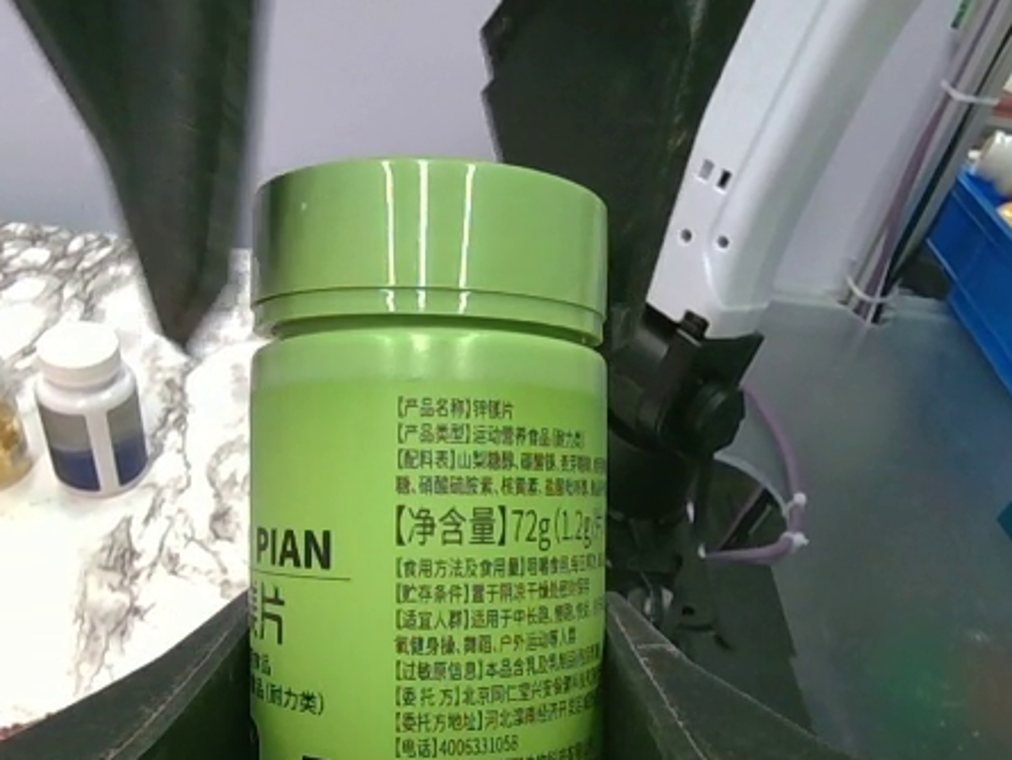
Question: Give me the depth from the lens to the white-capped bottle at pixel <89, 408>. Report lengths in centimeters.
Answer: About 45.3cm.

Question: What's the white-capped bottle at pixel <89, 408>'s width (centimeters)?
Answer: About 4.7cm.

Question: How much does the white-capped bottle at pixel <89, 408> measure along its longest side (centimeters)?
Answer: About 9.3cm.

